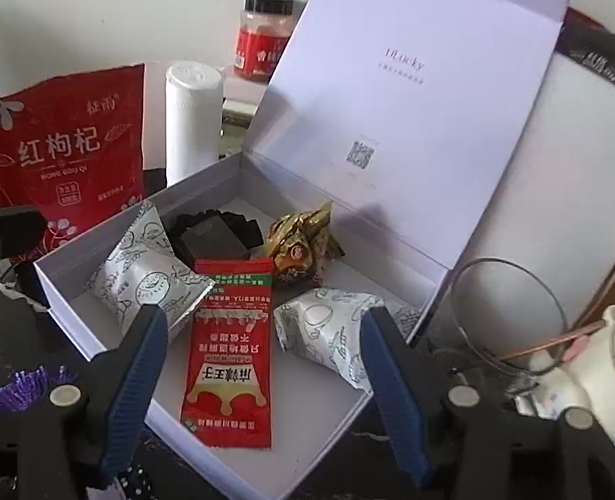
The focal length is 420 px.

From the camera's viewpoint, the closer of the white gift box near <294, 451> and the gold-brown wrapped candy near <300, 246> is the white gift box.
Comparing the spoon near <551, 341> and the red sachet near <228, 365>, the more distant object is the red sachet.
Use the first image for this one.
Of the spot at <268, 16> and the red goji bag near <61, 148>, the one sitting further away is the spot at <268, 16>.
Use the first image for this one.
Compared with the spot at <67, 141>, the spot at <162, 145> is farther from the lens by 179 mm.
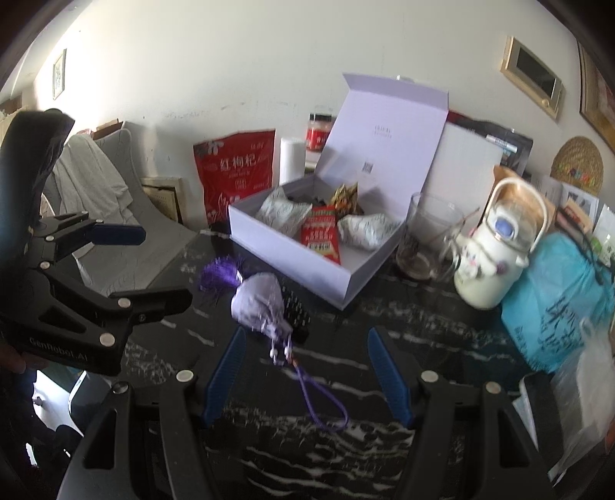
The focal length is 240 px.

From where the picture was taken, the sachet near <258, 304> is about 239 mm away.
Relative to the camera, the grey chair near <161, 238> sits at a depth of 802 mm.
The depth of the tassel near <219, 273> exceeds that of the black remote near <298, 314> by 66 mm.
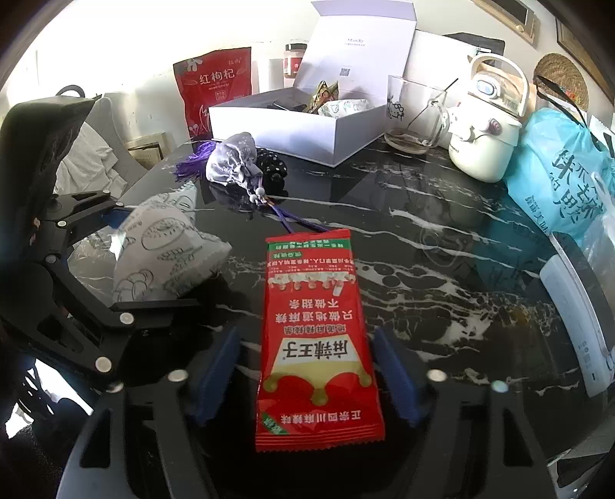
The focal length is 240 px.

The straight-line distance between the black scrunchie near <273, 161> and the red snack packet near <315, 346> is 176 mm.
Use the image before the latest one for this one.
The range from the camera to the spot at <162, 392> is 61 mm.
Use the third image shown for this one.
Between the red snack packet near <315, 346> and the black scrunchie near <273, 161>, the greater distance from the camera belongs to the black scrunchie.
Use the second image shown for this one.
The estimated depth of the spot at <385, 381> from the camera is 85 mm.
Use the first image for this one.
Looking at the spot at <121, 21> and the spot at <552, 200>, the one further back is the spot at <121, 21>.
